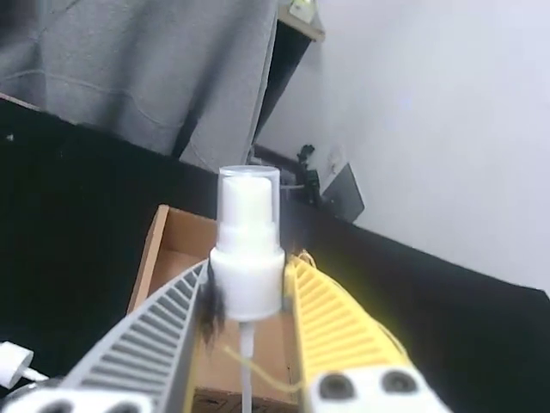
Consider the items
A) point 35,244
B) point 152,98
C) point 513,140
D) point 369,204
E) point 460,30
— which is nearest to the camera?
point 35,244

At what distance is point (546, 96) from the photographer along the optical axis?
86.8 centimetres

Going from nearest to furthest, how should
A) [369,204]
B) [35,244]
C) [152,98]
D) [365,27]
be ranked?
[35,244] < [152,98] < [369,204] < [365,27]

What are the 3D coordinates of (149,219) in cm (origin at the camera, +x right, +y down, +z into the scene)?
(-12.3, 1.9, 41.5)

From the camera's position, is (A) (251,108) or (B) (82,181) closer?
(B) (82,181)

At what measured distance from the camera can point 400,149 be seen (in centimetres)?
135.3

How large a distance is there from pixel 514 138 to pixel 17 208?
1005 mm

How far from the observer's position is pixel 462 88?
114.9 centimetres

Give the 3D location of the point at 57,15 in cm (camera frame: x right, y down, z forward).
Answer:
(-29.3, -26.2, 55.1)

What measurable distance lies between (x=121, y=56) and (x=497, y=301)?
69.7cm

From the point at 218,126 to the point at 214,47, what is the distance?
0.394 ft

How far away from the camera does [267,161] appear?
2.142m

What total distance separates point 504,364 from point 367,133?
1192 millimetres

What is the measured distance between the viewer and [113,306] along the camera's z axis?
32.7 centimetres

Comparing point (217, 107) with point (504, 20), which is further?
point (504, 20)

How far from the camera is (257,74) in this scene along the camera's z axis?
594 millimetres

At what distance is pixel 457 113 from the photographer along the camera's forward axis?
1.137m

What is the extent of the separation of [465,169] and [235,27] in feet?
2.511

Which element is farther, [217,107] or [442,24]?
[442,24]

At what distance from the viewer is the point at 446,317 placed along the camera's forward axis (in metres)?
0.532

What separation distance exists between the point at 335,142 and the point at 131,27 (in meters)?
1.429

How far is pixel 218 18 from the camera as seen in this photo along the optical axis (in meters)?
0.544

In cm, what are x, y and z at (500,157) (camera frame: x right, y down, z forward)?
(56.8, -10.8, 94.4)
